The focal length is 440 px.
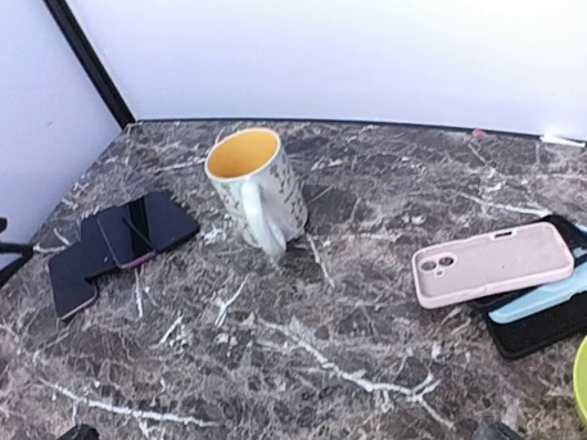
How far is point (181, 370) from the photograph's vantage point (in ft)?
1.468

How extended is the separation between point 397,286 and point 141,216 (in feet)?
1.270

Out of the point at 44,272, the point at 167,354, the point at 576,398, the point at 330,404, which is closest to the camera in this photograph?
the point at 576,398

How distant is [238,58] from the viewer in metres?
0.684

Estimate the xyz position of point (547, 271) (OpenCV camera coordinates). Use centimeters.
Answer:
(22.6, 4.4, 34.5)

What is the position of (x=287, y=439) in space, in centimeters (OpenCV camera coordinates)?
(-0.5, 19.9, 36.6)

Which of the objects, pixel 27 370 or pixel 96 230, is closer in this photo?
pixel 27 370

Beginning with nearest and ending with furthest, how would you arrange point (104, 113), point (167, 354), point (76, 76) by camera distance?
point (167, 354) → point (76, 76) → point (104, 113)

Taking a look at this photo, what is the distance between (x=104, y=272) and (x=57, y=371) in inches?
6.13

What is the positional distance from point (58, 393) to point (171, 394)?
0.172 metres

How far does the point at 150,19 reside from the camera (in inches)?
27.23

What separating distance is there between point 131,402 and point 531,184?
527 millimetres

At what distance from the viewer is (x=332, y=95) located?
66.6 centimetres

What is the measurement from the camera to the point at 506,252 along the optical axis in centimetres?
39.0

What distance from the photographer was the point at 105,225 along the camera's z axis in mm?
634

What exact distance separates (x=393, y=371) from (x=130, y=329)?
31.8 centimetres

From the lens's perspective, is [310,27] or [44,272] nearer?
[310,27]

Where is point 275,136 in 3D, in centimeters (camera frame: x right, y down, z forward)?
(-2.0, -9.1, 47.6)

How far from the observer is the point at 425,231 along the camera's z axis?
1.578ft

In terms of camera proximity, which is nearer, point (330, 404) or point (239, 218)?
point (330, 404)

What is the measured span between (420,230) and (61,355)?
48.1 cm

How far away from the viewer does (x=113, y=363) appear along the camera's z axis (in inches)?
18.78

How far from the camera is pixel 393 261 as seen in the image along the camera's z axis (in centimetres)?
46.8
